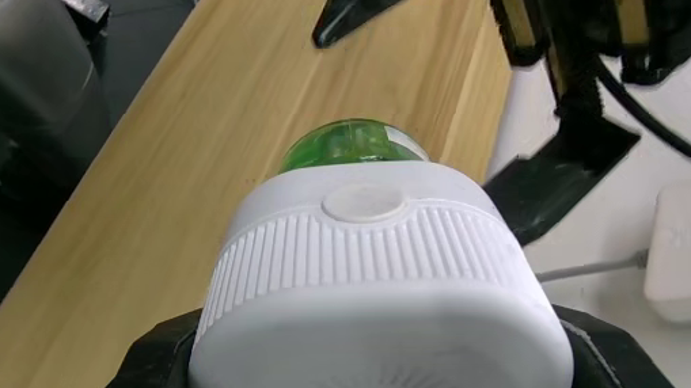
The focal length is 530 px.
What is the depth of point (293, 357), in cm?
7.1
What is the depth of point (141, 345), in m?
0.078
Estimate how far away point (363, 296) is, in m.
0.068
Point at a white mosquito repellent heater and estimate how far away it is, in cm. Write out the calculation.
Position in the image: (382, 366)
Edge pixels: (194, 348), (569, 348)
Span in pixels = 569 - 194 = 375 px
Actual span ~ 5.1 cm
Distance = focal length * actual span / span in pixels = 530 * 5.1 / 375 = 7.2 cm
